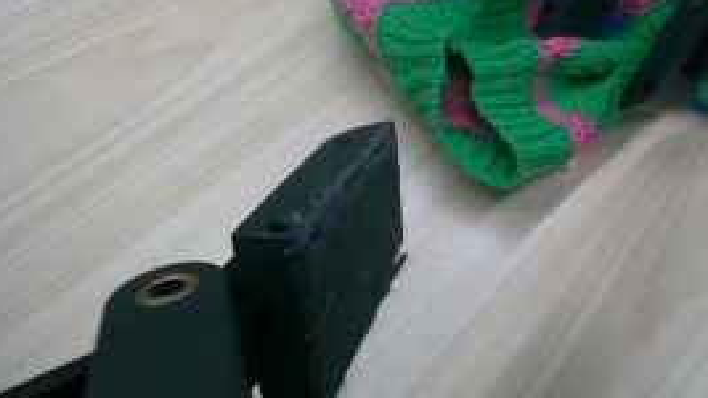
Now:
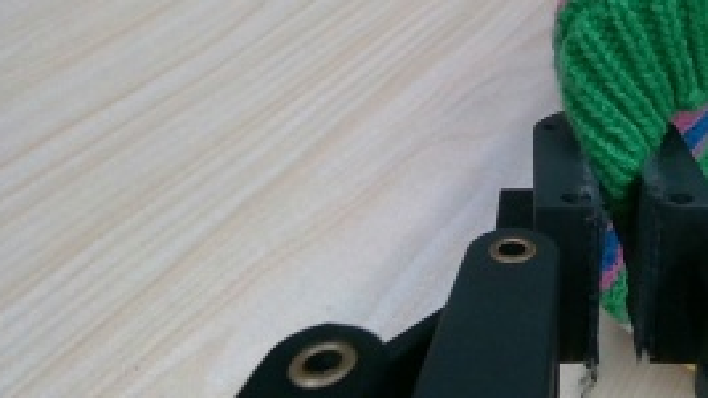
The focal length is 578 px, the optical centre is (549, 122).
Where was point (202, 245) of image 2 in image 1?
out of view
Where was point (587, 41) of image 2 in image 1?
moved
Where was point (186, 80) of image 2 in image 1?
out of view
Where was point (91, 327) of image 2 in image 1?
out of view
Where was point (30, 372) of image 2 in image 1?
out of view
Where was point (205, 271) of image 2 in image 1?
out of view
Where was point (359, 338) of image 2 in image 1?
on the gripper
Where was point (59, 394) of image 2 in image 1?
out of view
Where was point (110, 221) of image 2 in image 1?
out of view
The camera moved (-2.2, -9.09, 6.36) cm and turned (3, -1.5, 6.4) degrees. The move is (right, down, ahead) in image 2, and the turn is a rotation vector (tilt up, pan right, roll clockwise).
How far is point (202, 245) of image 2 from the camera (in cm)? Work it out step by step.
Same point in image 1: out of view, so can't triangulate
Estimated depth ≈ 17.7 cm
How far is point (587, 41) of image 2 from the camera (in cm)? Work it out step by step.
Same point in image 1: it moved, so can't triangulate
Estimated depth ≈ 9.1 cm
